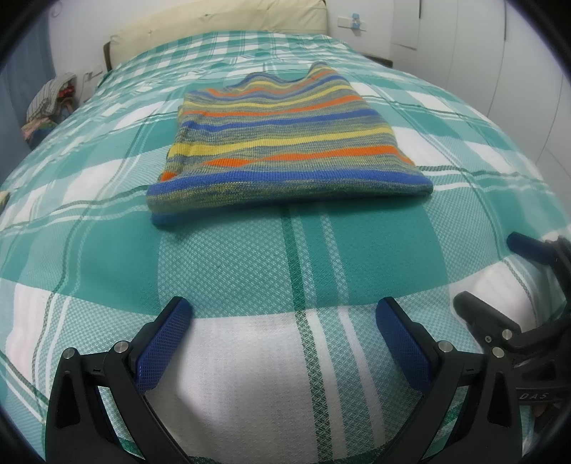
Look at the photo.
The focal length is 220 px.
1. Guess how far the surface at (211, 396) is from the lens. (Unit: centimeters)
6.8 centimeters.
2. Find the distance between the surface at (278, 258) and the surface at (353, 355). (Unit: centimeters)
5.5 centimeters
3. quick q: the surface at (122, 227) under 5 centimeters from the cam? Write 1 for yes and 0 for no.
0
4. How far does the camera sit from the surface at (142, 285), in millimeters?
Depth: 93 millimeters.
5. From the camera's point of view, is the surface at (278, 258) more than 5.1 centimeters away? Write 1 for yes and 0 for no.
1
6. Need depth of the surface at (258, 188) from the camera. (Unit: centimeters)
It's about 10.9 centimeters away.
